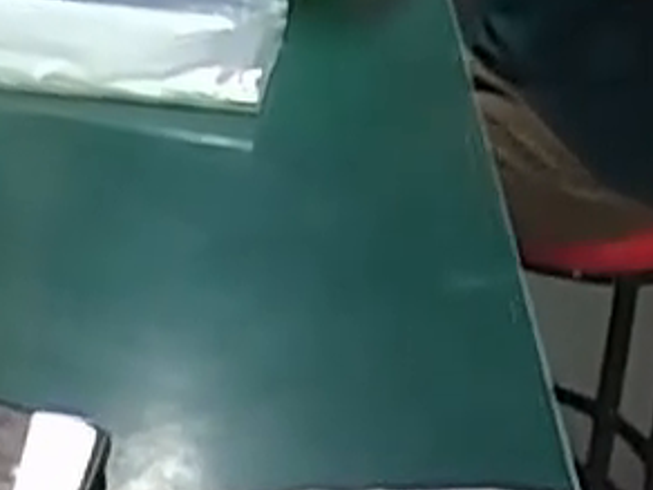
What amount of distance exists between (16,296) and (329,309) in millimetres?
131

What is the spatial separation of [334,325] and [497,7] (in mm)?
941

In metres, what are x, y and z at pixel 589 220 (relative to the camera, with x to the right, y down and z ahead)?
(0.243, -0.024, 1.487)

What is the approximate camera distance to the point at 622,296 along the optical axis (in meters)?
1.573

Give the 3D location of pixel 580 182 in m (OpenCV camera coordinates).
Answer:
(0.230, -0.058, 1.451)

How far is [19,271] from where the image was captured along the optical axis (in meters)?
0.679

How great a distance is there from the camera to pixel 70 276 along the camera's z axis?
668 mm

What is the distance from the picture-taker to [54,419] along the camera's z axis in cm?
52.8

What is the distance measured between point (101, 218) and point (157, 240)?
0.038 meters

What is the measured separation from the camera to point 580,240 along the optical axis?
150.4cm

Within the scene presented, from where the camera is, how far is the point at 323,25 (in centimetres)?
104.4

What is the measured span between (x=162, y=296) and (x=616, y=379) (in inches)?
45.35

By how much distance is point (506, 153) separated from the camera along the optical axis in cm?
144.9

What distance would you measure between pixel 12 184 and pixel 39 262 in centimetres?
10.5

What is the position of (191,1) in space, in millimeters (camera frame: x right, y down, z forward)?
(-85, -154, 977)

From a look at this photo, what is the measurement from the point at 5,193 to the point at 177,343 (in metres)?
0.194

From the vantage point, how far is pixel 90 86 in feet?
2.837

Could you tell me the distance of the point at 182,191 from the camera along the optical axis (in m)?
0.768
